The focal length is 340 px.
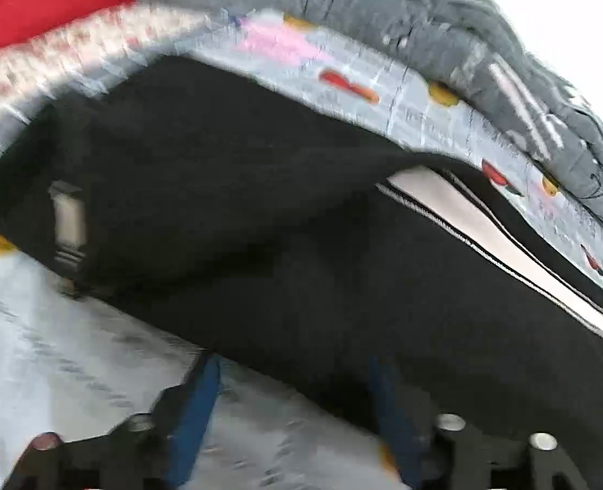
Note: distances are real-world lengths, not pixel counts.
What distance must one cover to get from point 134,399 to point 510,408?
7.66 inches

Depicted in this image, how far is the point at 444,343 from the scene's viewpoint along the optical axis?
0.525ft

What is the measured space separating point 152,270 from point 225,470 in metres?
0.085

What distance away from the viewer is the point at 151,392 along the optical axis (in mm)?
109

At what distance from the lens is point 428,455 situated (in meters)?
0.065

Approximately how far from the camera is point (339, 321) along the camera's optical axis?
146 mm

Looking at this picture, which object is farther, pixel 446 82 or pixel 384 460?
pixel 446 82

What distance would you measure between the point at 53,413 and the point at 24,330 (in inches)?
1.49

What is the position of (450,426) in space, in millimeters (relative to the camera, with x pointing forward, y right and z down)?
(70, 39, 45)

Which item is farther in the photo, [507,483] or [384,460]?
[384,460]

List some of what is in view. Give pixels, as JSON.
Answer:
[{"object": "red cloth", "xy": [28, 1]}]

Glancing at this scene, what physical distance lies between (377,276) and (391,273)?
10 mm

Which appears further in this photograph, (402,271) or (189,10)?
(189,10)

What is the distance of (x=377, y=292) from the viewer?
6.49 inches

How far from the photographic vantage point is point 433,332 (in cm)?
16.2

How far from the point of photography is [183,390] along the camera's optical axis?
0.086 metres

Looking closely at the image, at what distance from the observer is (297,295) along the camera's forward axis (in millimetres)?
144

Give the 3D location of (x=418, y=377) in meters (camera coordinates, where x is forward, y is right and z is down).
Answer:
(0.145, 0.057, 0.062)
